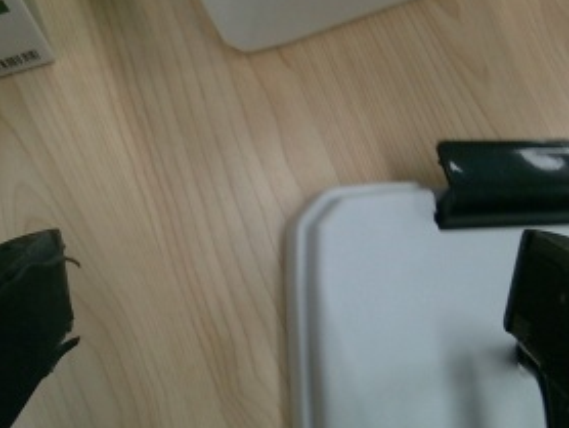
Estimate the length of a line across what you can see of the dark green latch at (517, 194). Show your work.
True span ~ 3.6 cm
Edge pixels: (516, 142), (518, 226)
Apparent span = sqrt((518 - 516)**2 + (226 - 142)**2) = 84 px
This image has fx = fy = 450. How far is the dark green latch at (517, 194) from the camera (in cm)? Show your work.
Depth = focal length * true span / apparent span = 450 * 3.6 / 84 = 19.3 cm
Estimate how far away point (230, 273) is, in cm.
19.1
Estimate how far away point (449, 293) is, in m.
0.202
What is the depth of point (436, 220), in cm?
20.1
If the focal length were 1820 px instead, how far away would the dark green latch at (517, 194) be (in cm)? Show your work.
Depth = focal length * true span / apparent span = 1820 * 3.6 / 84 = 78.0 cm
